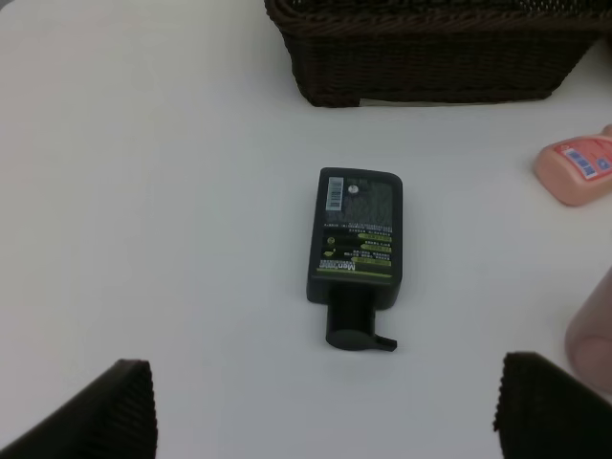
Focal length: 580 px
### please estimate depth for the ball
I'd need a view that shows the ball, and this one doesn't.

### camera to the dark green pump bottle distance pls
0.406 metres

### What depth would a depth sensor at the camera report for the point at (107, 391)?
0.102 metres

